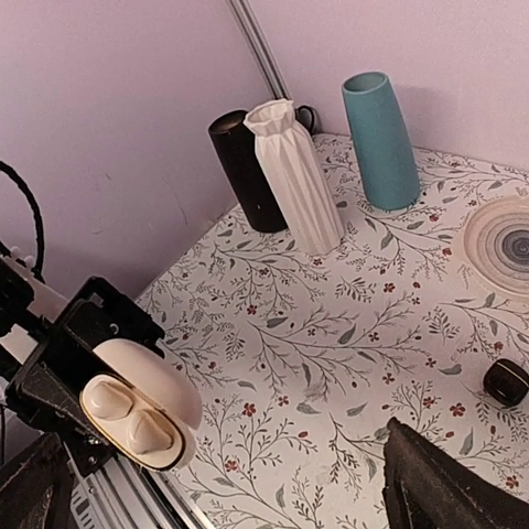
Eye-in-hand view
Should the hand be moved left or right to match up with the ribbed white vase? Right.
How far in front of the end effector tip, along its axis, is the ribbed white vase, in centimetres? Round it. 42 cm.
